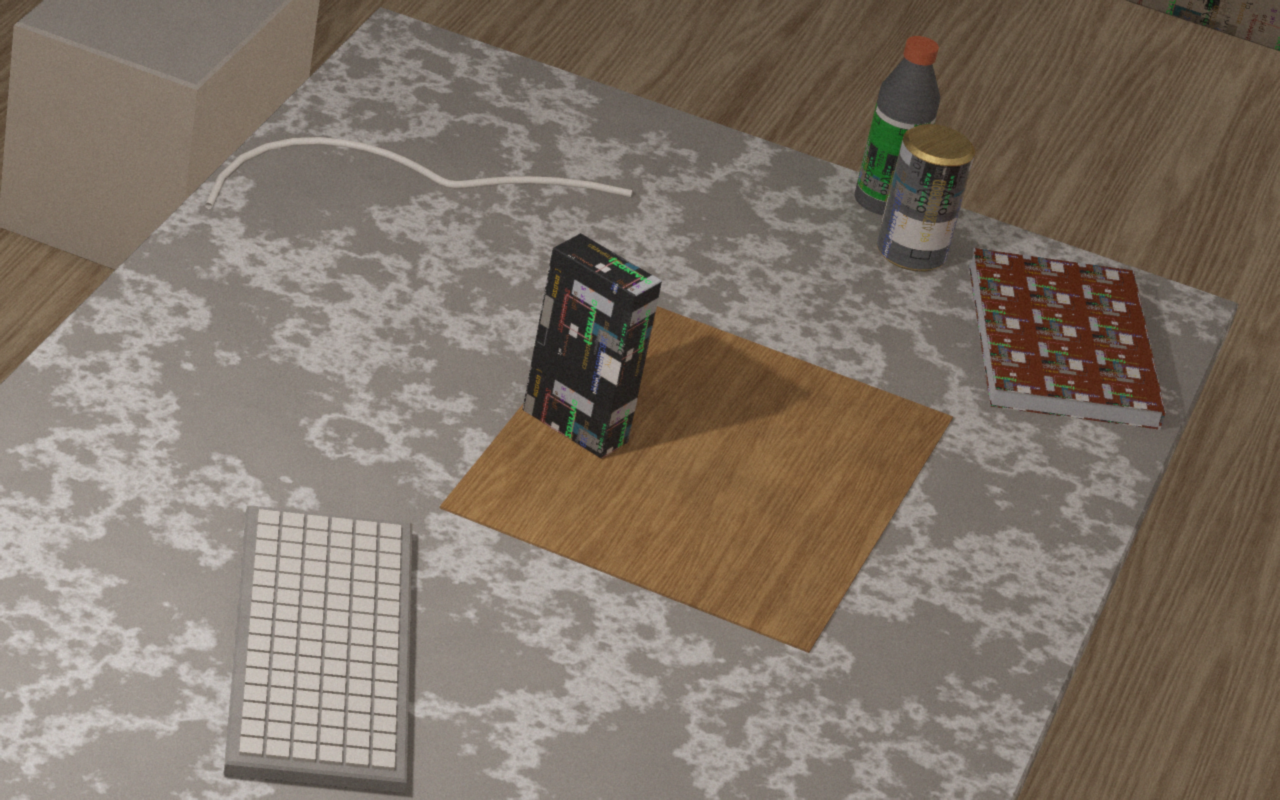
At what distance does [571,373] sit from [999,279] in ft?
1.643

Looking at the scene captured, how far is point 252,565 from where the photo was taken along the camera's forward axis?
268.4cm

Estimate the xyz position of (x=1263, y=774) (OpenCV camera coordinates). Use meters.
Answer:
(0.690, 0.414, 3.900)

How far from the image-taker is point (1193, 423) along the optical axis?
4.440 meters

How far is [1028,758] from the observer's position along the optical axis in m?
2.678

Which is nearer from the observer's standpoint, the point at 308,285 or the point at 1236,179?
the point at 308,285

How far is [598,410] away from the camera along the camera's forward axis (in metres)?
2.871

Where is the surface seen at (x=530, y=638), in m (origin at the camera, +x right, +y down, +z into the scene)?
(-0.084, 0.182, 2.693)

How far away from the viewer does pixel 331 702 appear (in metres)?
2.568

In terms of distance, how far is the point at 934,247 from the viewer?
319.4cm

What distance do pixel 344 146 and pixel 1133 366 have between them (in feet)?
2.430

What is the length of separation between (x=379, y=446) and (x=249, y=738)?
399 millimetres

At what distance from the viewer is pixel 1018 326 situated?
312.9 cm

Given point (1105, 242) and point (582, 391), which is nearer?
point (582, 391)

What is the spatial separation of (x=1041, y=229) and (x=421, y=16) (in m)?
0.920

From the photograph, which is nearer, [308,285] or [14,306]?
[308,285]

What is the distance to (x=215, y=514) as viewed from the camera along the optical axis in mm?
2750
